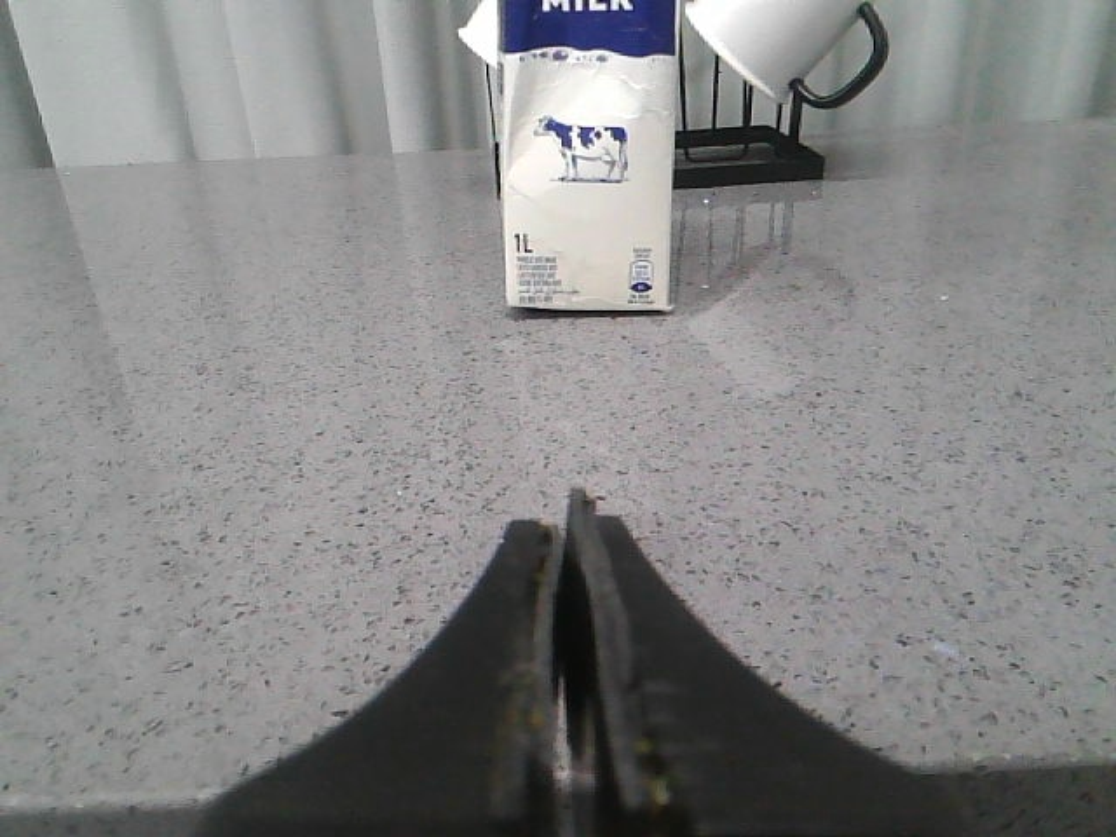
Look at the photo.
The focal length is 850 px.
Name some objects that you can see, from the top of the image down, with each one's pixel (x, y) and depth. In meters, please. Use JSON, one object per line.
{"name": "milk carton", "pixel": [590, 88], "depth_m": 0.345}
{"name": "black mug rack", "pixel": [743, 152], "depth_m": 0.672}

